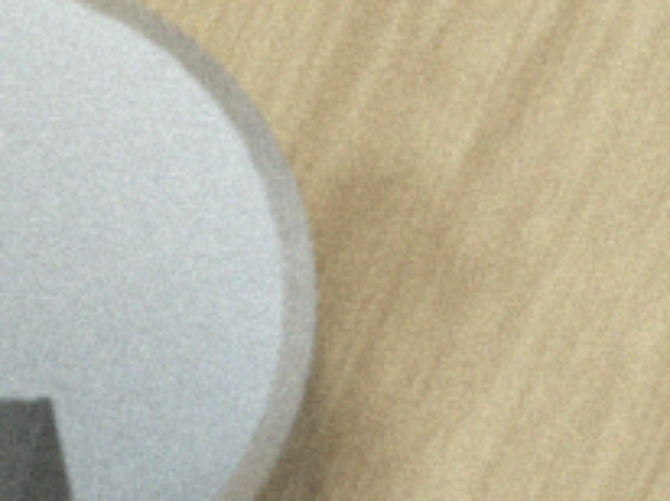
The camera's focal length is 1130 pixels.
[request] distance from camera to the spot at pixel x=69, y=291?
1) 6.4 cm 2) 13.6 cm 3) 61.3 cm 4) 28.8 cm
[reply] 2)
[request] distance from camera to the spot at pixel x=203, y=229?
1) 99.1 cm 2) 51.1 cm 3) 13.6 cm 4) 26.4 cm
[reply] 3)
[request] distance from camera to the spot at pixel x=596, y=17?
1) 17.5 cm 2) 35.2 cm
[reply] 1)
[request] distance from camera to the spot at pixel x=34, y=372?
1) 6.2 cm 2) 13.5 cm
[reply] 2)
